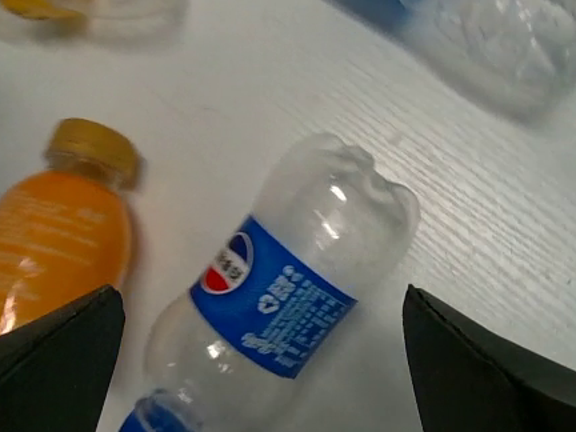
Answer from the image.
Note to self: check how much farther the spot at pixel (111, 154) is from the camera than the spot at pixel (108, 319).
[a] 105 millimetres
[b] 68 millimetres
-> a
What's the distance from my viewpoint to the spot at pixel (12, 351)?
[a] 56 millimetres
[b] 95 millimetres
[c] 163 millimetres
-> b
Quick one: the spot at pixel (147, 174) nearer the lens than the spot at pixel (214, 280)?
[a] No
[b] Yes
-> a
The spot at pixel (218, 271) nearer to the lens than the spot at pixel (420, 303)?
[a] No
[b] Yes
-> a
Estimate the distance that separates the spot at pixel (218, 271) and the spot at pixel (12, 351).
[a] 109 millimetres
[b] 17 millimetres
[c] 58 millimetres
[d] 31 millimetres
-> a
